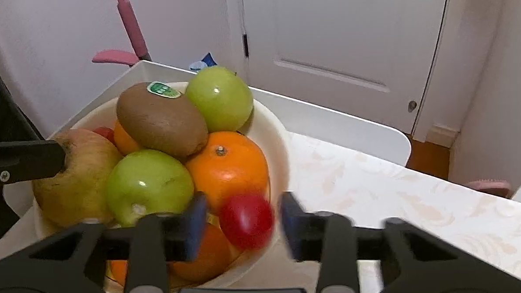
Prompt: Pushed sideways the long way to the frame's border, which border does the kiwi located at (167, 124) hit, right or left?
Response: Right

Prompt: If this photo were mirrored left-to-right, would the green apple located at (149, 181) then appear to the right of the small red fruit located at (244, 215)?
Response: Yes

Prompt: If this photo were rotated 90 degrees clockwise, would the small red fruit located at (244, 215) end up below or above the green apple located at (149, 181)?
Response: Below

